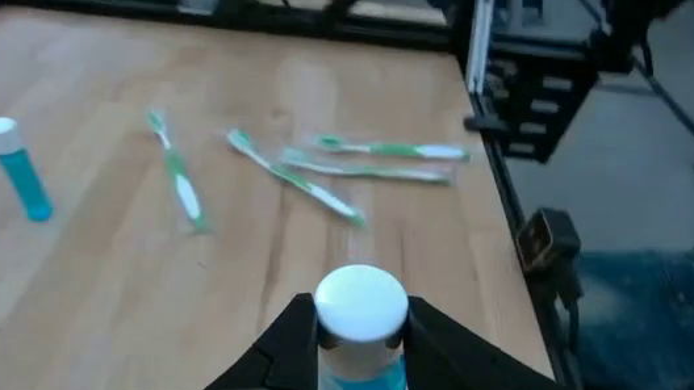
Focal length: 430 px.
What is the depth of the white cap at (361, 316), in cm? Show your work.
Physical size: about 2.8 cm
Edge pixels: (361, 265), (361, 378)
Size in pixels = 378 - 265 = 113 px
Depth = focal length * physical size / size in pixels = 430 * 2.8 / 113 = 10.7 cm
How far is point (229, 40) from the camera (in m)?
0.64
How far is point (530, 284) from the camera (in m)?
0.38
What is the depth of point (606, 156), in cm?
197.2
